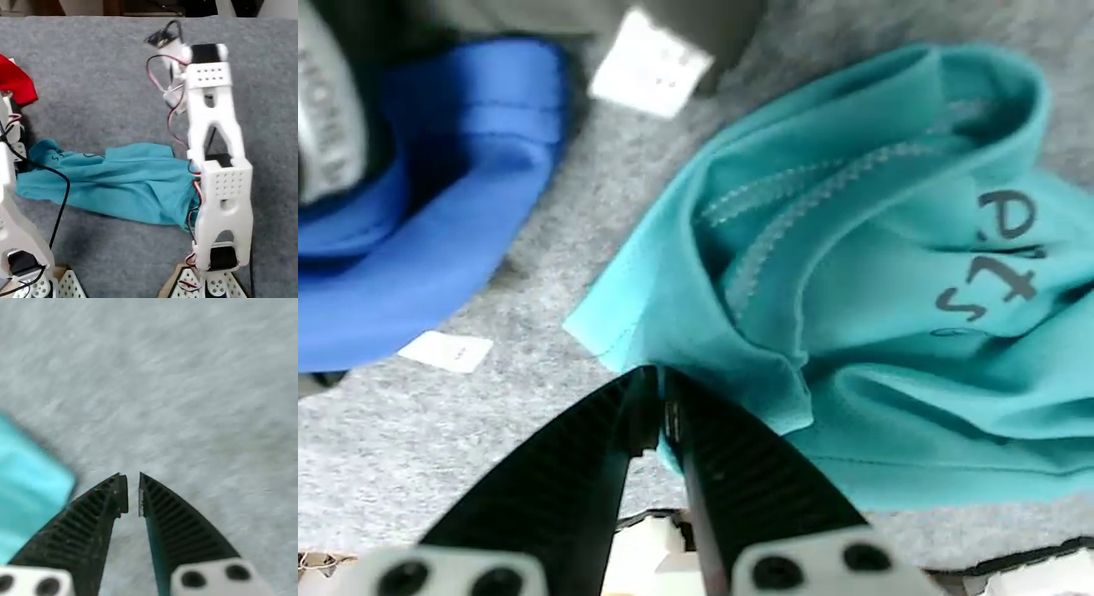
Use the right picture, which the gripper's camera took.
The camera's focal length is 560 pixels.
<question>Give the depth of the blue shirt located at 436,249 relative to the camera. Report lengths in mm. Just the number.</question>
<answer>109</answer>
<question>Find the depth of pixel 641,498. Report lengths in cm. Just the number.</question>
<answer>23.7</answer>
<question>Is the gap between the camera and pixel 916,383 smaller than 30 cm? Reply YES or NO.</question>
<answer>YES</answer>
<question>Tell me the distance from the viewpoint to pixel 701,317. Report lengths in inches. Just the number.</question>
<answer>4.7</answer>
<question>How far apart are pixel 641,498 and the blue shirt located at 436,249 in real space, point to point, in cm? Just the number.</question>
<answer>16.3</answer>
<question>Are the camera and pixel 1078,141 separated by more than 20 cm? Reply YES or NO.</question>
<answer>NO</answer>
